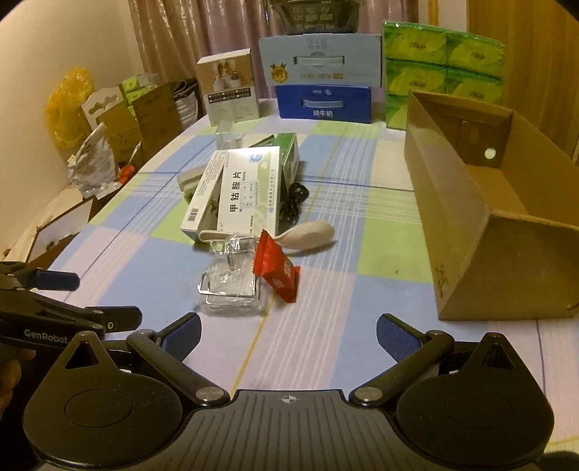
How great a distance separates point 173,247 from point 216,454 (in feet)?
1.089

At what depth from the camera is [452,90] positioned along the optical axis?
1.328 ft

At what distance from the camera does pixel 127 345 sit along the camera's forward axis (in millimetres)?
75

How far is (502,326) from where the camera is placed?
203 millimetres

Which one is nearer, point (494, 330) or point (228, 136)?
point (494, 330)

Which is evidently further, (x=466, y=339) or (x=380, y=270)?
(x=380, y=270)

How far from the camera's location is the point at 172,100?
49.29 inches

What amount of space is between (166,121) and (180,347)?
4.876 feet

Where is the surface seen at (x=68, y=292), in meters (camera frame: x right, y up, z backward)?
(-0.321, -0.061, -0.295)

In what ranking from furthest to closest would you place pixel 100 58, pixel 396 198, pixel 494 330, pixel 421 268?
pixel 100 58
pixel 396 198
pixel 421 268
pixel 494 330

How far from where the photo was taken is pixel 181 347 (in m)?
0.098

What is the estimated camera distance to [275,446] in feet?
0.136

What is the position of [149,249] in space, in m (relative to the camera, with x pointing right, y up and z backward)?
(-0.192, 0.001, -0.341)

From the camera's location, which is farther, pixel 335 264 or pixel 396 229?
pixel 396 229

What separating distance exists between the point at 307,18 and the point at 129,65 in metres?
1.761

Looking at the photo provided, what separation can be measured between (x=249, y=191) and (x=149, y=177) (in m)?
0.317

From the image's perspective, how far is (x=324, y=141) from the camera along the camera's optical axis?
1.663ft

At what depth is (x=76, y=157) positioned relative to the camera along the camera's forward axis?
0.859 metres

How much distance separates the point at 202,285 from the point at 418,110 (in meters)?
0.346

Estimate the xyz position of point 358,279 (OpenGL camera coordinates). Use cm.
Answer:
(7.2, -2.9, -27.2)

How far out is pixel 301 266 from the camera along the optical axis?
293mm

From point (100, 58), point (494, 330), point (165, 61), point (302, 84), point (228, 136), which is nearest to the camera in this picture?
point (494, 330)

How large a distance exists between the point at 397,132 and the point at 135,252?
1.799 ft
